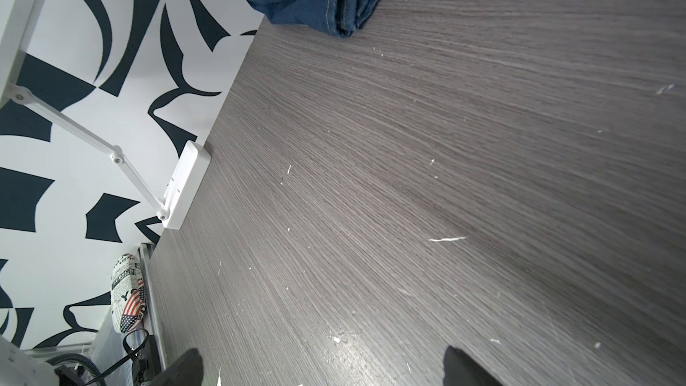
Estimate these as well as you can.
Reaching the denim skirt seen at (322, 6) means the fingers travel 0.8 centimetres to the left, 15.0 centimetres up and 27.4 centimetres forward.
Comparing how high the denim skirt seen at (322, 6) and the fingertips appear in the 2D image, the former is higher.
